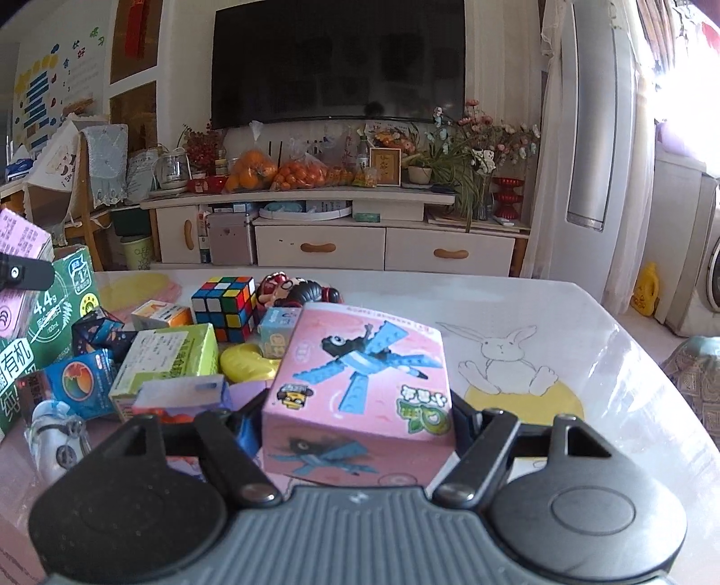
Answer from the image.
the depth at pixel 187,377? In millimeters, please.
162 millimeters, roughly.
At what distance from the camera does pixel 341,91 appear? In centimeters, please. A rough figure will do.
It's roughly 121 centimeters from the lens.
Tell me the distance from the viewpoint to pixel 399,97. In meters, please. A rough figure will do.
1.21 meters from the camera.
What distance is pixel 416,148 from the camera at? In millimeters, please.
Around 1326 millimeters.
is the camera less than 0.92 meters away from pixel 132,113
no
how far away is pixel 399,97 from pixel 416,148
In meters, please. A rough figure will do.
My estimate is 0.25 meters.
